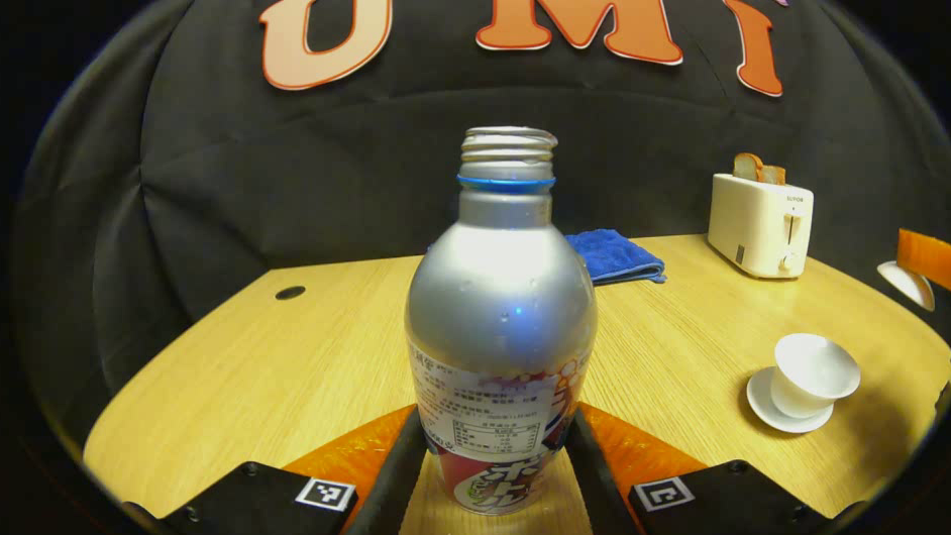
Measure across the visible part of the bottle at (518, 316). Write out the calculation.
Real span ≈ 5.3 cm
Endpoints: (407, 333), (595, 305)
Span in pixels = √((595 − 407)² + (333 − 305)²) = 190 px
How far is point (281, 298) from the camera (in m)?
0.396
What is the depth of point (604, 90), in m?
0.395
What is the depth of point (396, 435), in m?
0.105
